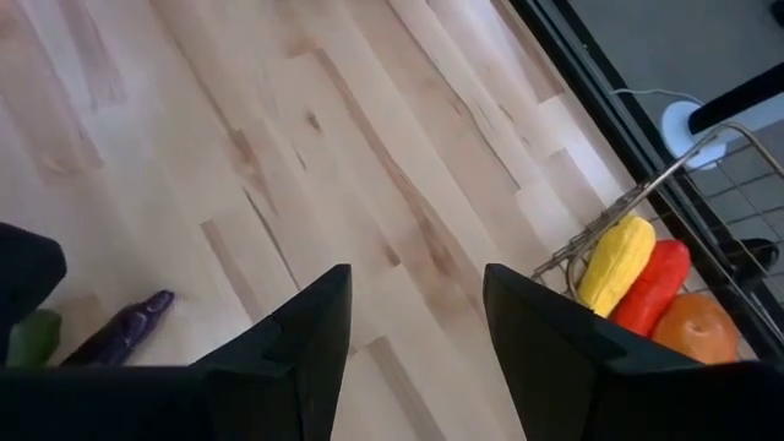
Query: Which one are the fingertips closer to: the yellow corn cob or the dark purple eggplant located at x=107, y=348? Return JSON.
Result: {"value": "dark purple eggplant"}
